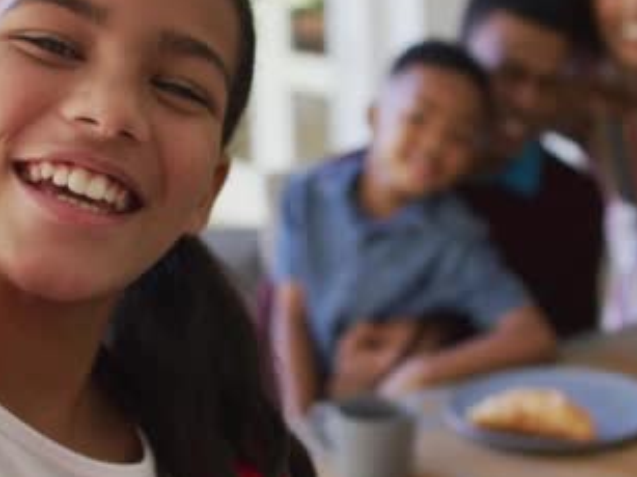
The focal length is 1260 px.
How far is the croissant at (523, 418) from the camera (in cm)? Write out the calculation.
Edges: (469, 410), (595, 428)
Physical size ≈ 14.5 cm
Apparent size = √((595 - 469)² + (428 - 410)²) = 127 px
Distance = focal length · physical size / apparent size = 1260 · 14.5 / 127 = 143.9 cm
